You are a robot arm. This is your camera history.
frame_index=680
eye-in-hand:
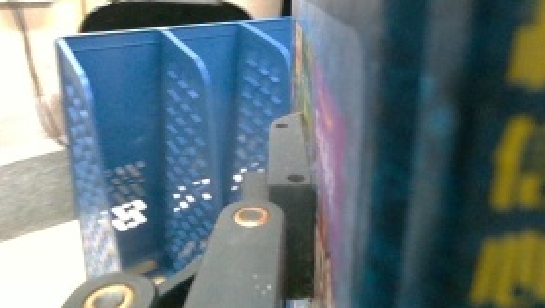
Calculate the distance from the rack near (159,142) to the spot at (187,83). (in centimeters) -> 9.8
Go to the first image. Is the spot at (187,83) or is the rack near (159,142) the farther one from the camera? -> rack near (159,142)
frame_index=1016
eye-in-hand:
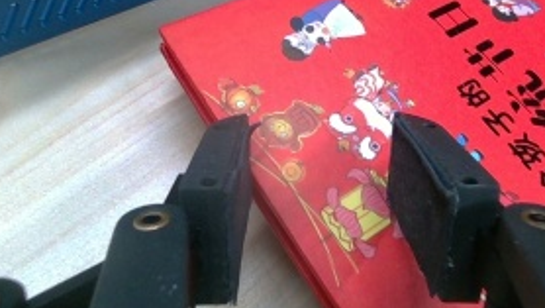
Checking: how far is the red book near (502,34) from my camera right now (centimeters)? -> 14.0
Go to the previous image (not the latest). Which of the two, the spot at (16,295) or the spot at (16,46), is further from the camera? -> spot at (16,46)
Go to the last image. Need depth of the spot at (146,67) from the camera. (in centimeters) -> 15.5
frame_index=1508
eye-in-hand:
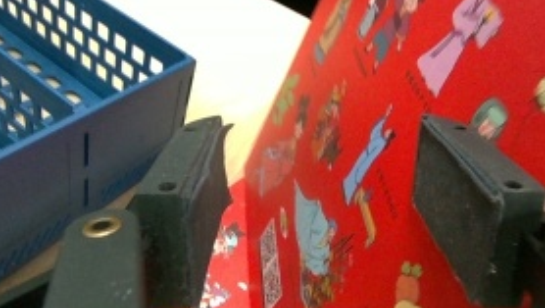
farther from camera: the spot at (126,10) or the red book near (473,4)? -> spot at (126,10)
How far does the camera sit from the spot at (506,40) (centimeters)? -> 10.4
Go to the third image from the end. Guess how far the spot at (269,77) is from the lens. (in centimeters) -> 39.6
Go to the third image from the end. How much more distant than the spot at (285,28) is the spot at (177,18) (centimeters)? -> 60.7
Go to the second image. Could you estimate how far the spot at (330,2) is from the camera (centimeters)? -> 13.6
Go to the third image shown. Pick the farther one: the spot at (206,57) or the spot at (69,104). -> spot at (206,57)
